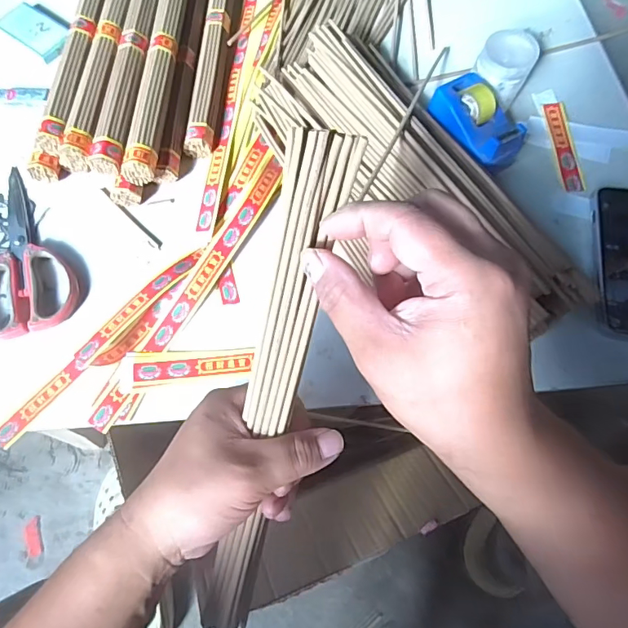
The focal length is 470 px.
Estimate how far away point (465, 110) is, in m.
0.465
